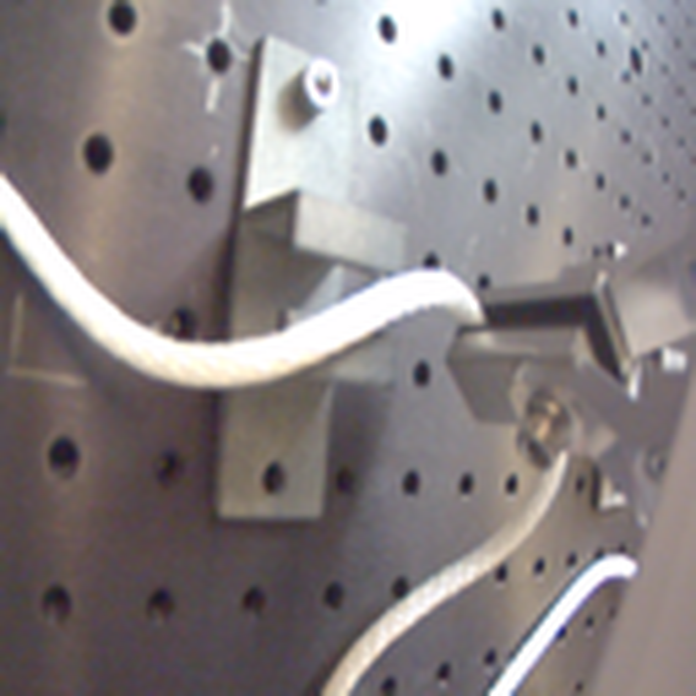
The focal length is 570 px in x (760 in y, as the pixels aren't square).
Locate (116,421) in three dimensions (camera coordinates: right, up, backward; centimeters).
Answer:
(-5.1, -1.1, -11.6)

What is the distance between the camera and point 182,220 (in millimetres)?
124

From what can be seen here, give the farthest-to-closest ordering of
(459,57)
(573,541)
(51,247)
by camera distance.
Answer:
(573,541) > (459,57) > (51,247)

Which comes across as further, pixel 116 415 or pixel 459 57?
pixel 459 57

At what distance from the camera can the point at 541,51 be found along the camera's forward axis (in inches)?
8.19

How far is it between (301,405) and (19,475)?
6.8cm

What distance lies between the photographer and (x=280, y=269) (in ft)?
0.444

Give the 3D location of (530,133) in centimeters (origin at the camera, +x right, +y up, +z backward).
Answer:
(6.9, 6.4, -20.9)

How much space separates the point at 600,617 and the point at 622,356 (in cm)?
17.5

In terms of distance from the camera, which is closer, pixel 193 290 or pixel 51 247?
pixel 51 247

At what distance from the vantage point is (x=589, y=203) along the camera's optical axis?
0.228 m

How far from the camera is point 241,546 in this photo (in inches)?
5.32

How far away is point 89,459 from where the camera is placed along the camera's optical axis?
0.112m

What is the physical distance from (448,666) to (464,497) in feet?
0.149

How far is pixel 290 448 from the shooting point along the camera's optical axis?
13.8 centimetres

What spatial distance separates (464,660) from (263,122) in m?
0.147

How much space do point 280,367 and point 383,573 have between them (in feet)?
0.251

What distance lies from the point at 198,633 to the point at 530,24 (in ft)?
0.641

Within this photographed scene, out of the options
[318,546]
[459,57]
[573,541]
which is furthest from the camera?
[573,541]

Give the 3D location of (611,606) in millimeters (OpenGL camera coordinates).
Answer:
(129, -95, -255)

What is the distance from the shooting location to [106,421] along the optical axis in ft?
0.376

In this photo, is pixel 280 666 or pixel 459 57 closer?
pixel 280 666

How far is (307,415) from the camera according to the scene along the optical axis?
141mm
